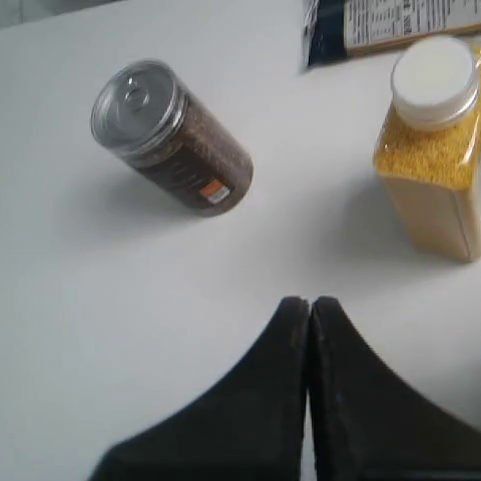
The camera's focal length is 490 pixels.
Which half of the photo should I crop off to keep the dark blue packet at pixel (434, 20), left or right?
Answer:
Left.
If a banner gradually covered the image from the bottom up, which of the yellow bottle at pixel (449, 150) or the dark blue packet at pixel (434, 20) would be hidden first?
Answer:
The yellow bottle.
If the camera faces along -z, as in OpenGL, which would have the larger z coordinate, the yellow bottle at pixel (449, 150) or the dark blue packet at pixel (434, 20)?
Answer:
The yellow bottle.
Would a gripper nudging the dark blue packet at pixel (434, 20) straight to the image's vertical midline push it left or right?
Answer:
Left.
